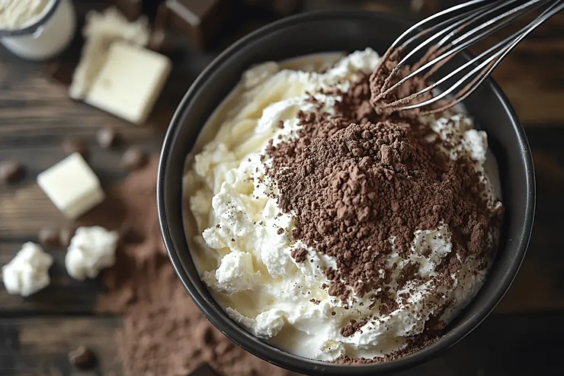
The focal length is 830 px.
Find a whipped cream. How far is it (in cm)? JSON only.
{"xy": [265, 231], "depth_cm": 42.8}
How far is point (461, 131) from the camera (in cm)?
45.0
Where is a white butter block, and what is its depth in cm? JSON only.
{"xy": [129, 82], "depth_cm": 54.1}
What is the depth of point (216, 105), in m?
0.48
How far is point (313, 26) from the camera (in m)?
0.47
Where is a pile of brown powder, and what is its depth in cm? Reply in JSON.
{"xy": [375, 194], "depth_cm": 40.7}
